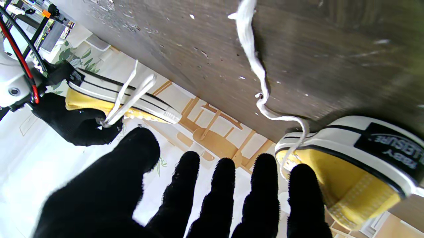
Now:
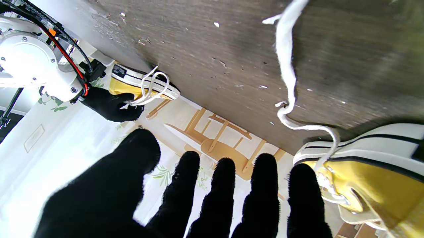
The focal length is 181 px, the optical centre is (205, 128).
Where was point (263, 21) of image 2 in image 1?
[228, 17]
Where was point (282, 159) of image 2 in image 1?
[268, 149]
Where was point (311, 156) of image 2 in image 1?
[286, 146]
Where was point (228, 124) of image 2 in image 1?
[220, 113]
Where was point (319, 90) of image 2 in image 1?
[286, 82]
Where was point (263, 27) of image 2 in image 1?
[230, 22]
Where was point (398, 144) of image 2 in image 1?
[347, 134]
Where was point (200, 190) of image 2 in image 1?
hidden
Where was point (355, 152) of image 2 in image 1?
[315, 141]
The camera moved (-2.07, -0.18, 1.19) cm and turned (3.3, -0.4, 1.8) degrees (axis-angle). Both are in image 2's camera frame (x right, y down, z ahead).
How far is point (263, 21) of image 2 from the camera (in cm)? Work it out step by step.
Match in image 1: (228, 17)
Lens distortion: small
Corrected for the turn = (228, 17) rotated by (-3.3, 0.4, -1.8) degrees = (225, 30)
Shift in x = 225 - 263 = -38 px
Pixels from centre = 225 - 205 = 20 px
Depth = (focal length * move right - pixels from centre * move ahead) / shift = (181 * (-2.07) - 20 * 1.19) / (-38) = (-374.67 - 23.8) / (-38) = -398.47 / (-38) = 10.5 cm
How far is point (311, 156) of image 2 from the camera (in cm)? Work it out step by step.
Match in image 1: (286, 146)
Lens distortion: small
Corrected for the turn = (286, 146) rotated by (-3.3, 0.4, -1.8) degrees = (289, 154)
Shift in x = 289 - 311 = -22 px
Pixels from centre = 289 - 205 = 84 px
Depth = (focal length * move right - pixels from centre * move ahead) / shift = (181 * (-2.07) - 84 * 1.19) / (-22) = (-374.67 - 99.96) / (-22) = -474.63 / (-22) = 21.6 cm
